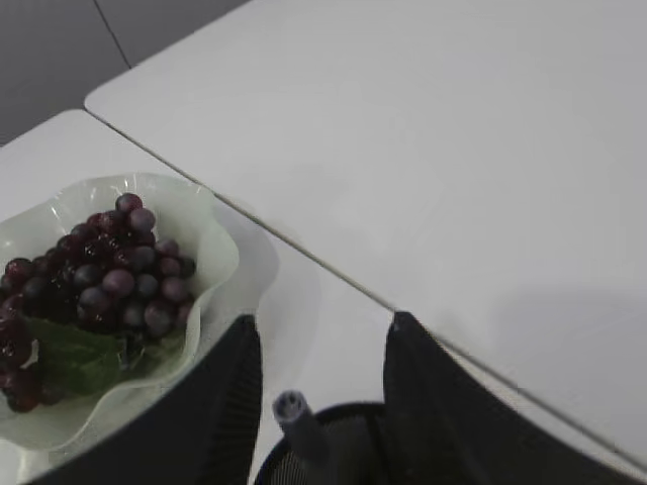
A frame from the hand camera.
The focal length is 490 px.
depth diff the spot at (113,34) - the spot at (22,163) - 42 cm
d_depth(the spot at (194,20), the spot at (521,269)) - 75 cm
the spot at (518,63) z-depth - 50 cm
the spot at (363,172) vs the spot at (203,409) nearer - The spot at (203,409)
